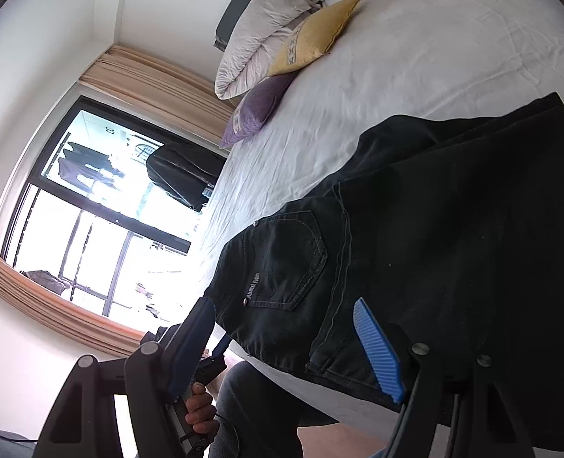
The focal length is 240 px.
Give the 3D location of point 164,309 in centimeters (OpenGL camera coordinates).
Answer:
(-170.0, -115.3, -309.7)

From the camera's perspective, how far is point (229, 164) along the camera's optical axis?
1369 millimetres

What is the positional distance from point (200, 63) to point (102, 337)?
2.738m

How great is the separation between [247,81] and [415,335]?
5.872 feet

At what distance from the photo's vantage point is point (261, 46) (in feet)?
3.967

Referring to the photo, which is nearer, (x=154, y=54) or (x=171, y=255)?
(x=154, y=54)

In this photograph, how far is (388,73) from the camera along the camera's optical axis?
1.039 feet

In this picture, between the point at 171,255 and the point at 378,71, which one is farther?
the point at 171,255

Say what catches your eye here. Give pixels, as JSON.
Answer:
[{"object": "jeans", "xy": [420, 248]}, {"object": "large window", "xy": [97, 216]}]

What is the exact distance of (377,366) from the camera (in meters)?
0.077

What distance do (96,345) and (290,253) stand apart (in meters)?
1.665

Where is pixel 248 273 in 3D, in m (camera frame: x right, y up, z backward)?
(-0.053, -0.072, -0.383)

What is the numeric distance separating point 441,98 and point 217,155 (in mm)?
2318

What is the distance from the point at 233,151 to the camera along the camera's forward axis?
1.453 meters

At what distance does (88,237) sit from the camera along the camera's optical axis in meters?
2.696

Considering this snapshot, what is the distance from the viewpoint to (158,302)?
10.106 ft

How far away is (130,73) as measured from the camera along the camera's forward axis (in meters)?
1.877

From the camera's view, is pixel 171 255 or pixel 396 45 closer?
pixel 396 45
